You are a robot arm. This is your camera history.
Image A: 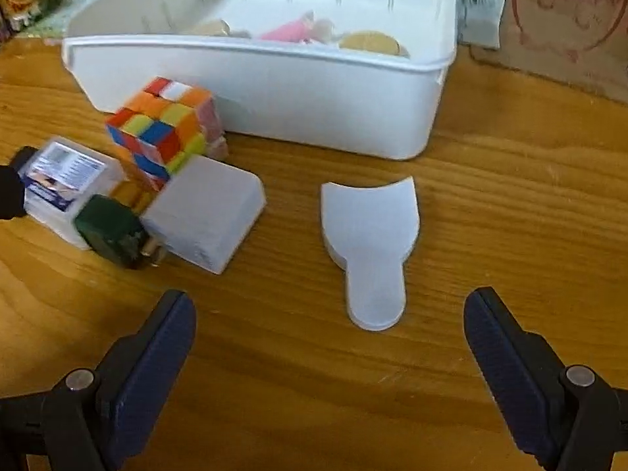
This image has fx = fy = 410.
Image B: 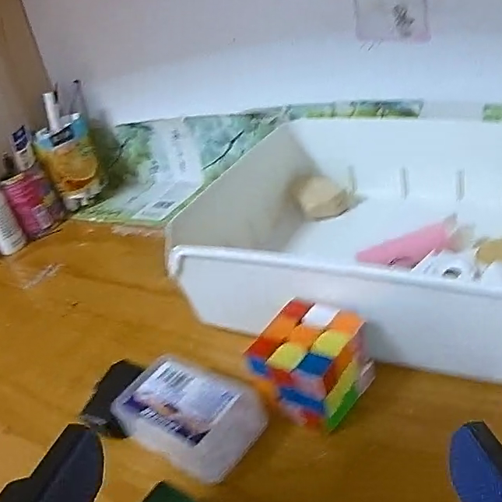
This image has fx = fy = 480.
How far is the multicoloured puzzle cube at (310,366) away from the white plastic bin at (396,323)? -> 63 millimeters
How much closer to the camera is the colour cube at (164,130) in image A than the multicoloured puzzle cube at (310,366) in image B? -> 42 millimeters
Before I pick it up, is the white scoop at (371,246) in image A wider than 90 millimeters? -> No
